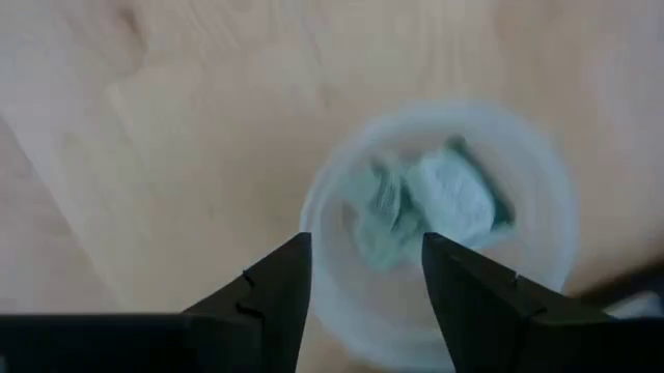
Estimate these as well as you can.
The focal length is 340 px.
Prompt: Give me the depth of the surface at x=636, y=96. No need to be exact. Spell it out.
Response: One hundred seventy-four millimetres

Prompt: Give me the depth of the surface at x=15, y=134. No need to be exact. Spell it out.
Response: One hundred fifty-two millimetres

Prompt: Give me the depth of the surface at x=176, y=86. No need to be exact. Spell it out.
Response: One hundred fifty-five millimetres

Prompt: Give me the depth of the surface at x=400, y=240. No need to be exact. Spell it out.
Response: One hundred sixty-five millimetres

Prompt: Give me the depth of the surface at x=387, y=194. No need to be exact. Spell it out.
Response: One hundred sixty-two millimetres

